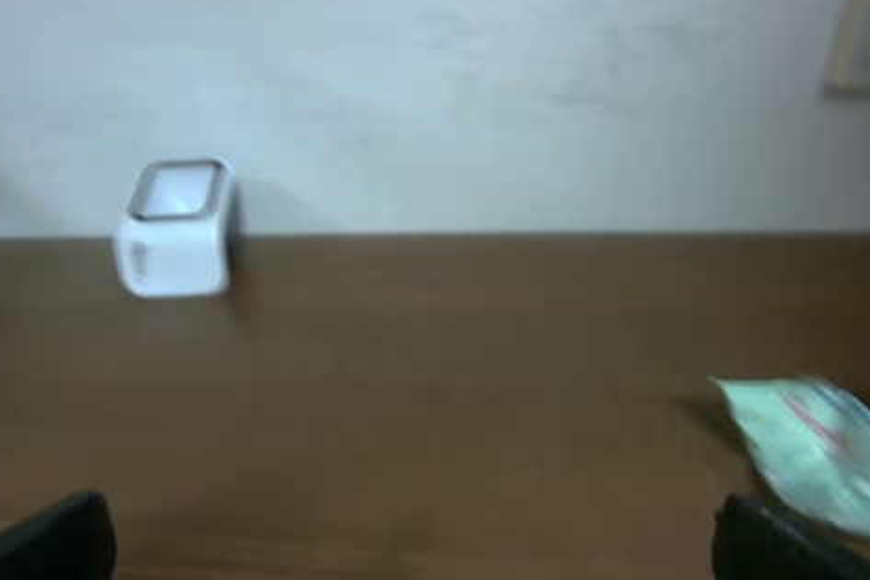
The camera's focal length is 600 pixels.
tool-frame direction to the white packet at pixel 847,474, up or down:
down
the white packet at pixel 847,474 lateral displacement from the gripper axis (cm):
right: 20.3
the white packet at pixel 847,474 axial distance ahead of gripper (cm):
14.7
